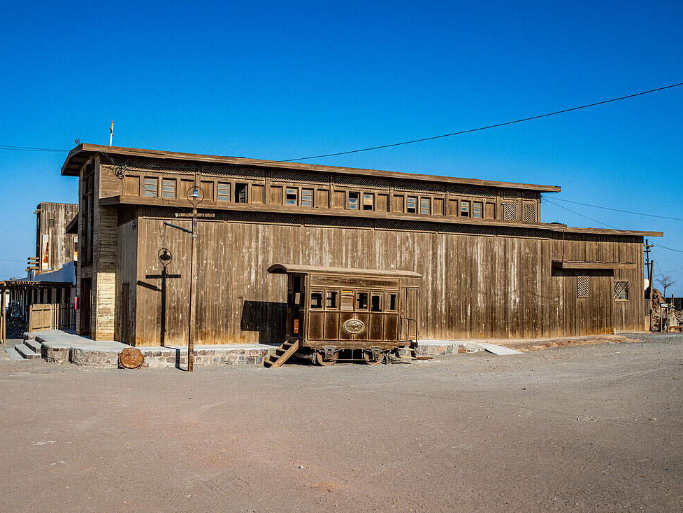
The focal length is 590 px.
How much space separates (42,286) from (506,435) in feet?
84.8

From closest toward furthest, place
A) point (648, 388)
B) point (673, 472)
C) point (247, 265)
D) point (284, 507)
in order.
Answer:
point (284, 507), point (673, 472), point (648, 388), point (247, 265)

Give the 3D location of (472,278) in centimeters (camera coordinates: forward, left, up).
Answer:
(2474, -552, -94)

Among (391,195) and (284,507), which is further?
(391,195)

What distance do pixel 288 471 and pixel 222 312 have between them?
13992mm

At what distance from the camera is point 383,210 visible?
26.7 metres

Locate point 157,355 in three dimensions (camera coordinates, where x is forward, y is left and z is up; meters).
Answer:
(18.03, 5.62, -3.03)

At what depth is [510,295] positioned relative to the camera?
25.4 m

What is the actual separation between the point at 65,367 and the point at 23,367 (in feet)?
4.25

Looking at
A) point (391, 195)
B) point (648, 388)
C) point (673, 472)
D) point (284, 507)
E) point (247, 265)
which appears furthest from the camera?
point (391, 195)

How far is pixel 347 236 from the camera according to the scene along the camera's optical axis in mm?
22875

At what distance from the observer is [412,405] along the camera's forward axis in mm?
11693

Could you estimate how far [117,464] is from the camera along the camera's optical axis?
24.5 feet

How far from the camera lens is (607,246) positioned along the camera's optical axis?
28.0 meters

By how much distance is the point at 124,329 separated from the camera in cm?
2067

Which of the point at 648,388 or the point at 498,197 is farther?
the point at 498,197

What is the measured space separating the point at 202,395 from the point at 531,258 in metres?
17.6

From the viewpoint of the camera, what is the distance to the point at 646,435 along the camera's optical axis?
9.09 meters

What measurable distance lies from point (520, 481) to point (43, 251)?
49985mm

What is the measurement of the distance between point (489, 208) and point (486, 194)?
728mm

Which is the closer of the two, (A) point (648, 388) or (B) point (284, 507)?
(B) point (284, 507)

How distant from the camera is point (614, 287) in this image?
1100 inches

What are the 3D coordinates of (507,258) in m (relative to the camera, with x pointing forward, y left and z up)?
(25.42, -7.15, -0.09)
